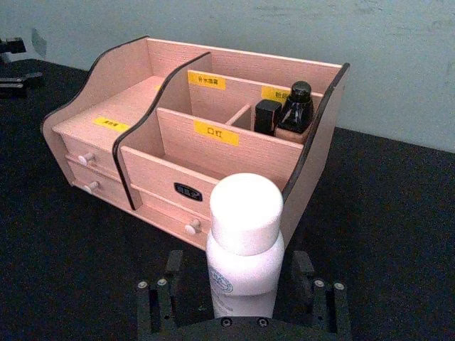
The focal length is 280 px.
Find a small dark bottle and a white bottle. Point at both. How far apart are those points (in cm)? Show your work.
Small dark bottle: at (296, 117), depth ≈ 24.0 cm
White bottle: at (245, 244), depth ≈ 13.0 cm
Difference across the image ≈ 9.5 cm
Depth difference = 24.0 - 13.0 = 11.0 cm
Total distance = sqrt(difference across the image^2 + depth difference^2) = sqrt(9.5^2 + 11.0^2) = 14.5 cm
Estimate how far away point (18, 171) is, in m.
0.39
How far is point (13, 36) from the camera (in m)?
0.77
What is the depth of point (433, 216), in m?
0.31
